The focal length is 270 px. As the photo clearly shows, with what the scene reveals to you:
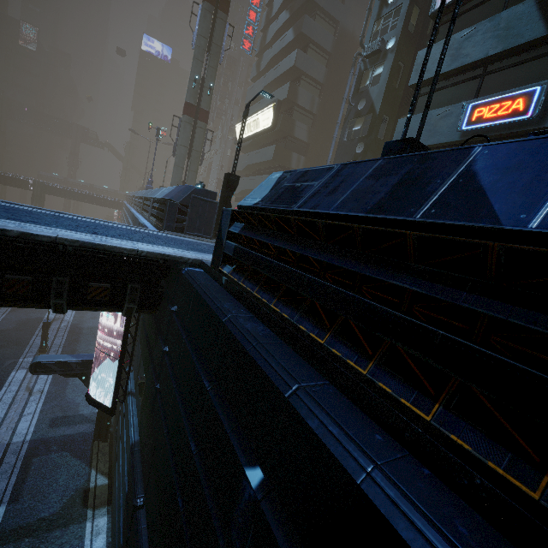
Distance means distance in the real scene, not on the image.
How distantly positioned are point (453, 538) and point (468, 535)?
0.32ft

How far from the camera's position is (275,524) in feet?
6.81

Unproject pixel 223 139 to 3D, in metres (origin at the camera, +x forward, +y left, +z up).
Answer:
(51.31, 9.38, 25.10)

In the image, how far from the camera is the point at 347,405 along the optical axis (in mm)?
2049

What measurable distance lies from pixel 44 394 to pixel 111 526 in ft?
33.5

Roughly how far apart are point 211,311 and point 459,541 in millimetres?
3122

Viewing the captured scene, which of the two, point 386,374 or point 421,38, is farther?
point 421,38

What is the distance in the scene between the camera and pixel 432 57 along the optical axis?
1202cm

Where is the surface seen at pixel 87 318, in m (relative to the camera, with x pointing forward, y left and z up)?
(28.19, 19.16, -4.62)

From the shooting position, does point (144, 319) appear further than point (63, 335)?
No

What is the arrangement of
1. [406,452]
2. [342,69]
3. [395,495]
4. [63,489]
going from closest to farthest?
[395,495] < [406,452] < [63,489] < [342,69]

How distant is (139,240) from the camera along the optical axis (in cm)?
664

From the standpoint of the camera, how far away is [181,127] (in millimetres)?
24281

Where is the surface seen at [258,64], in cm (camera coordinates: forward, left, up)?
(3450, 199, 2636)

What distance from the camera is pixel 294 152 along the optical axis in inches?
1142

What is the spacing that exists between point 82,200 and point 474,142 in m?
58.6

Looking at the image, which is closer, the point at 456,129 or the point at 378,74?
the point at 456,129

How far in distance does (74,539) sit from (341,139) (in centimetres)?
2430

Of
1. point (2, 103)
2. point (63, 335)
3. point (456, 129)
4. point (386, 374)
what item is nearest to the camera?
point (386, 374)

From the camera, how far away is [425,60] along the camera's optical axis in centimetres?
490

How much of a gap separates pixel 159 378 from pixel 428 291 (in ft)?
20.3

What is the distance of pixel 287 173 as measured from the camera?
452 centimetres

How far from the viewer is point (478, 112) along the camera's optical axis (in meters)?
10.1
